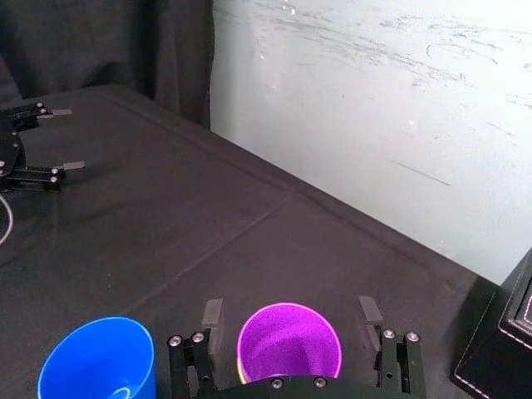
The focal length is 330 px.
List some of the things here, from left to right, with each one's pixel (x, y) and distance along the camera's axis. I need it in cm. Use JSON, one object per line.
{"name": "blue cup", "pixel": [108, 357], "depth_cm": 23.7}
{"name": "purple cup", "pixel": [278, 339], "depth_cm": 25.3}
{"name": "black leather box", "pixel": [496, 362], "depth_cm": 24.4}

